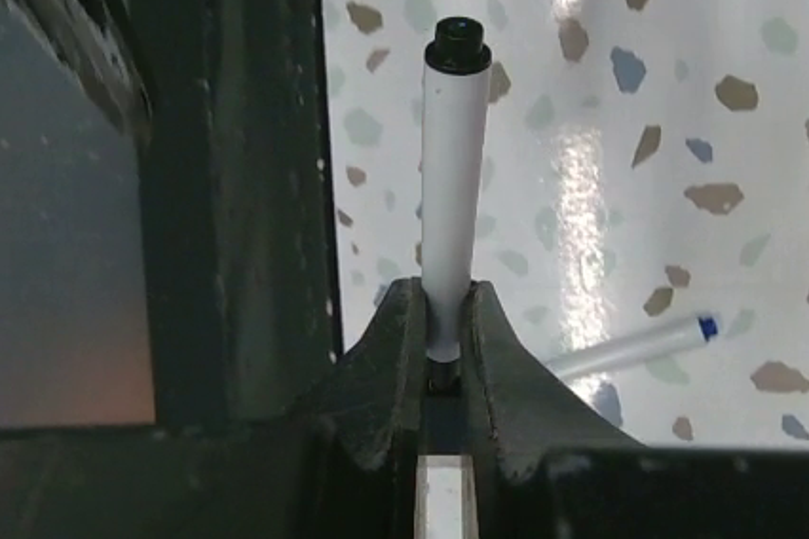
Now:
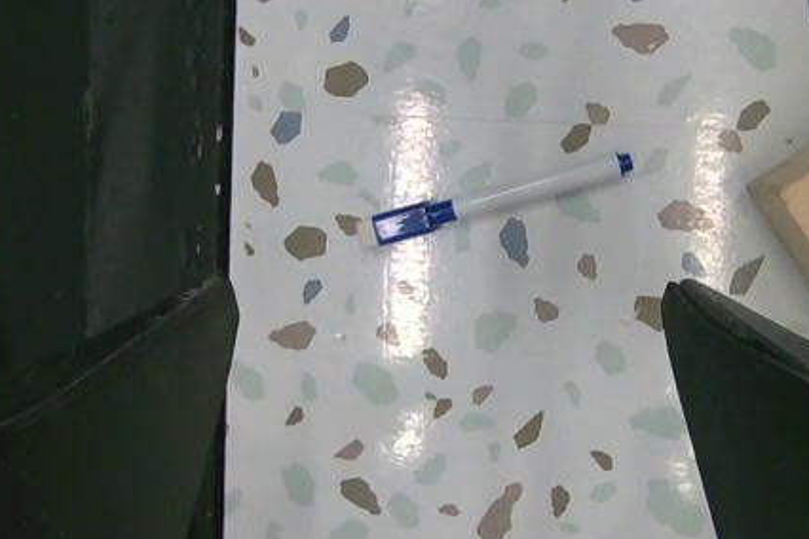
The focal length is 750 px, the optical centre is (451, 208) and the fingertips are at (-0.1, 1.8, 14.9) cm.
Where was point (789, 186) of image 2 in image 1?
out of view
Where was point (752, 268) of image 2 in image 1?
out of view
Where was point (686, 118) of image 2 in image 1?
[771, 278]
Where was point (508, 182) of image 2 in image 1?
[595, 347]
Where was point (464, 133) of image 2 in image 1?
[548, 300]
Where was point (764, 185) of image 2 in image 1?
out of view
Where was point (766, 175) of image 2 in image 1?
out of view
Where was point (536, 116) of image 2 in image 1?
[616, 282]
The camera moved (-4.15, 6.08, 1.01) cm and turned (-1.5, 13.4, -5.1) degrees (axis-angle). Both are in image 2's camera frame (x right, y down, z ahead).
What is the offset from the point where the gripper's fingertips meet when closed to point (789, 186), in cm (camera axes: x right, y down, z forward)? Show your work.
Same point in image 1: out of view, so can't triangulate
Depth by eye ≈ 23.5 cm
Right of the camera = (x - centre x) × depth / focal length = (789 - 451) × 23.5 / 750 = 10.6 cm
Down from the camera = (y - centre y) × depth / focal length = (186 - 208) × 23.5 / 750 = -0.7 cm
Offset = (right, down, depth) - fingertips = (10.6, -0.7, 23.5) - (-0.1, 1.8, 14.9) = (10.7, -2.5, 8.6) cm
Is that point where the fingertips would close? no
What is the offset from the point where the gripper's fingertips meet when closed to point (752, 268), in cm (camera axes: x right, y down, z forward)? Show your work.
Same point in image 1: out of view, so can't triangulate
Depth by eye ≈ 28.8 cm
Right of the camera = (x - centre x) × depth / focal length = (752 - 451) × 28.8 / 750 = 11.6 cm
Down from the camera = (y - centre y) × depth / focal length = (268 - 208) × 28.8 / 750 = 2.3 cm
Offset = (right, down, depth) - fingertips = (11.6, 2.3, 28.8) - (-0.1, 1.8, 14.9) = (11.7, 0.5, 13.9) cm
Is that point where the fingertips would close? no
